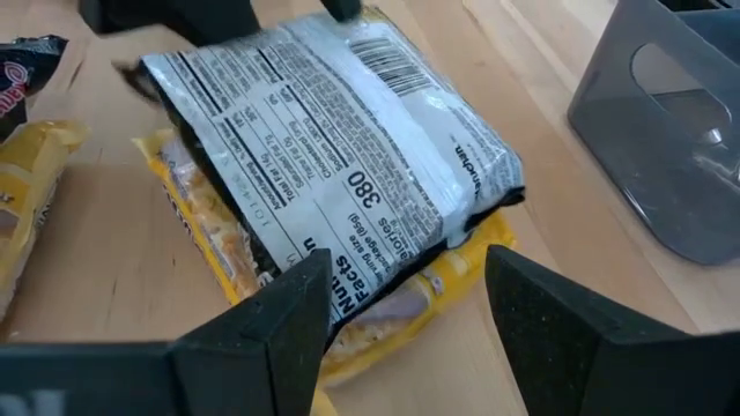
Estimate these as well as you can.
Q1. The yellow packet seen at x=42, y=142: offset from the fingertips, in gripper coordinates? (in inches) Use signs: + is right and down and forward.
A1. (-6.1, -1.0, 2.7)

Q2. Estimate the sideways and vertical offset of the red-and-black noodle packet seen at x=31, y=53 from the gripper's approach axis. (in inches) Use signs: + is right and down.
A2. (-5.9, -2.4)

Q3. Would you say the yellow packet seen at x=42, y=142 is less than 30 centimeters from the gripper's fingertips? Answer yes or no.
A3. yes

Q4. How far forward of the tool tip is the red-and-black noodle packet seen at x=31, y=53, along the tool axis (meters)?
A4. 0.072

